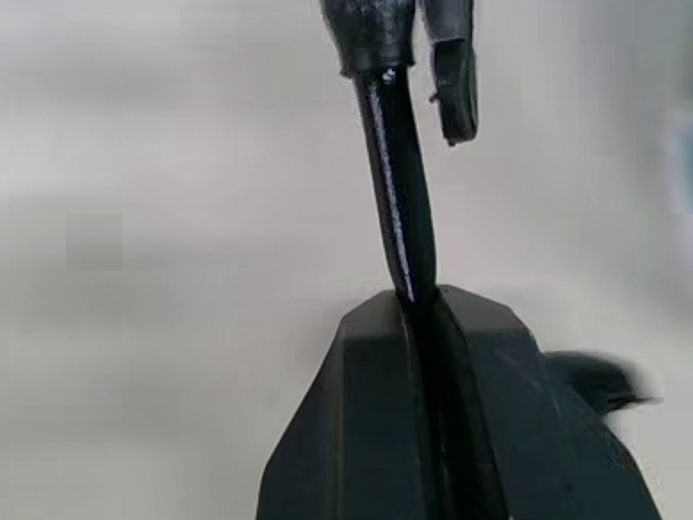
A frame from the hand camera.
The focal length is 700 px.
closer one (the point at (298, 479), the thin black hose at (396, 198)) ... point at (298, 479)
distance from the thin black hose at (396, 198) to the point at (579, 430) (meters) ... 0.04
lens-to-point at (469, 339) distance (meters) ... 0.08
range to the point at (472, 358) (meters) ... 0.07
